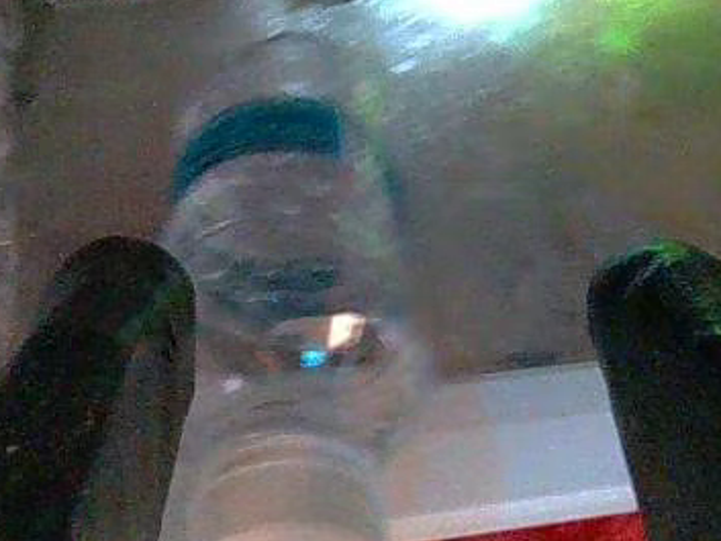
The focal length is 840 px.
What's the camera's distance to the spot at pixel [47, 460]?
I'd estimate 6cm.
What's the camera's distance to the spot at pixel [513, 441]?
I'd estimate 22cm.
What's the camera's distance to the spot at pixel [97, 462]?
I'd estimate 6cm.
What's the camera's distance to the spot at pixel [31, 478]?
I'd estimate 6cm.
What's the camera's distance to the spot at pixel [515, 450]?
I'd estimate 21cm.
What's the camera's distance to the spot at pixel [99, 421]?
I'd estimate 7cm.
